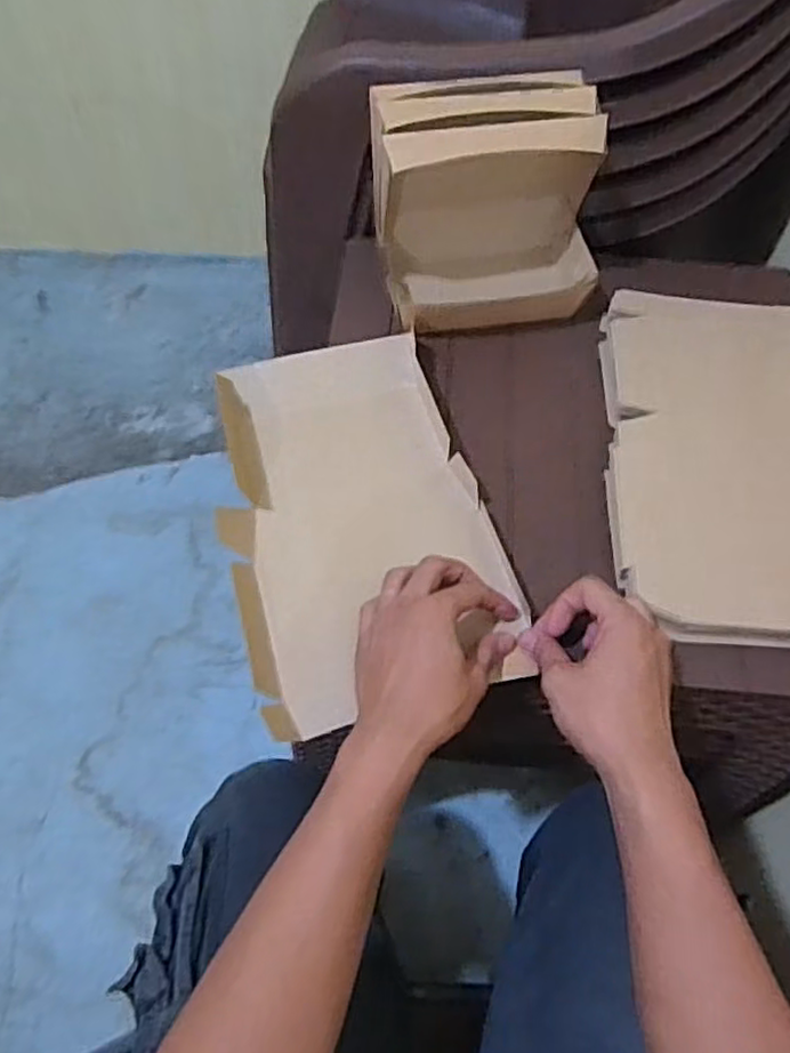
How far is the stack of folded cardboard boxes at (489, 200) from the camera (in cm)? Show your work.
Opposite edges: (487, 77), (487, 328)
Actual size ≈ 22.1 cm
Size in pixels = 328 - 77 = 251 px
Focal length ≈ 740 px
Distance from the camera = focal length * actual size / size in pixels = 740 * 22.1 / 251 = 65.2 cm
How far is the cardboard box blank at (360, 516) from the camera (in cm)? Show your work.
Opposite edges: (216, 378), (355, 715)
Actual size ≈ 28.5 cm
Size in pixels = sqrt((355 - 216)^2 + (715 - 378)^2) = 365 px
Distance from the camera = focal length * actual size / size in pixels = 740 * 28.5 / 365 = 57.8 cm
